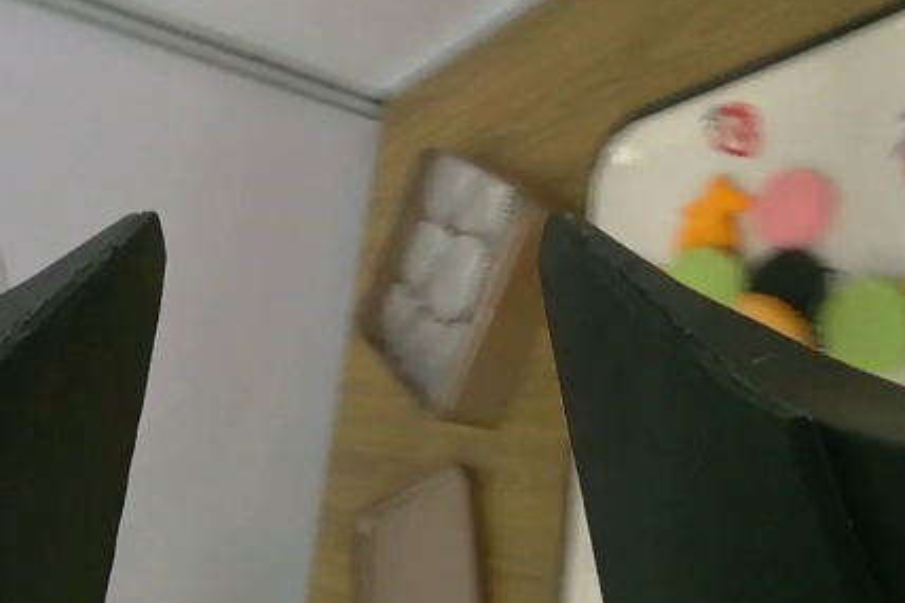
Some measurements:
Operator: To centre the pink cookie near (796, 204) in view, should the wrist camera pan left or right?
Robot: right
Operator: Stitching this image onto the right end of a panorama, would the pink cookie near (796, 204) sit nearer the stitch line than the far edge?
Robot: no
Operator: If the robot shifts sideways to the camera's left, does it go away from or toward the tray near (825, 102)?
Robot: away from
